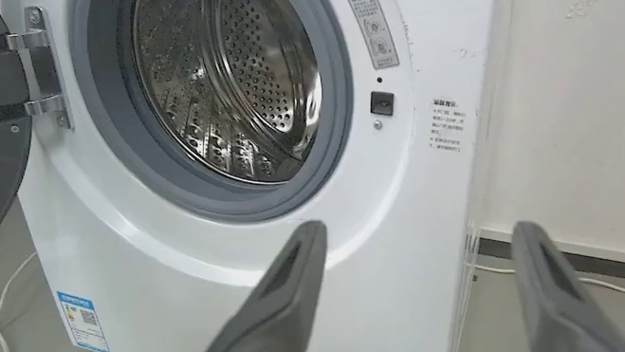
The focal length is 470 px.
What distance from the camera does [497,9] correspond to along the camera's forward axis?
372 mm

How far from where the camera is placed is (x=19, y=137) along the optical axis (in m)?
0.601

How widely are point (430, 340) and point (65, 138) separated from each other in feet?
1.686

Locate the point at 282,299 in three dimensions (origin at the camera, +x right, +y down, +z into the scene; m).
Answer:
(-0.006, 0.023, 0.089)

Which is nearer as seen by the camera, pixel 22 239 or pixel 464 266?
pixel 464 266

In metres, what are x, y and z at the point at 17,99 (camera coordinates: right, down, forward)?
(-0.323, -0.084, 0.591)

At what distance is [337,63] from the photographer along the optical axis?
1.487 feet

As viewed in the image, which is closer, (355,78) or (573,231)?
(355,78)

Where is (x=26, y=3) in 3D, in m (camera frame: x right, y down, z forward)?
(-0.316, -0.192, 0.597)

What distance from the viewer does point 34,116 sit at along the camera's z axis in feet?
2.078

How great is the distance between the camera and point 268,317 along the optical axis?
85 mm

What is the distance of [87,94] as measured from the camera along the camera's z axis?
606mm

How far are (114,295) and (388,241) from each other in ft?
1.436

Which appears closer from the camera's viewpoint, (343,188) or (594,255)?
(343,188)

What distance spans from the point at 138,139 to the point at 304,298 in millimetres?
578

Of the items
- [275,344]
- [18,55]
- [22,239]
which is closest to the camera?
[275,344]

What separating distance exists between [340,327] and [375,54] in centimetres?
32.3

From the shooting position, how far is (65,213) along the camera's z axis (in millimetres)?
683

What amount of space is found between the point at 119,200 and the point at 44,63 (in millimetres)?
179

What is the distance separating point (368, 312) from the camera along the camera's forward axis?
53.3cm

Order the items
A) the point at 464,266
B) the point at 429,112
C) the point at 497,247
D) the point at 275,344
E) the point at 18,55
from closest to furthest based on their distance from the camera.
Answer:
the point at 275,344
the point at 429,112
the point at 464,266
the point at 18,55
the point at 497,247

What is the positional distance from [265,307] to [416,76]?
0.352m

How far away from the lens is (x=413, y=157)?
0.435 meters
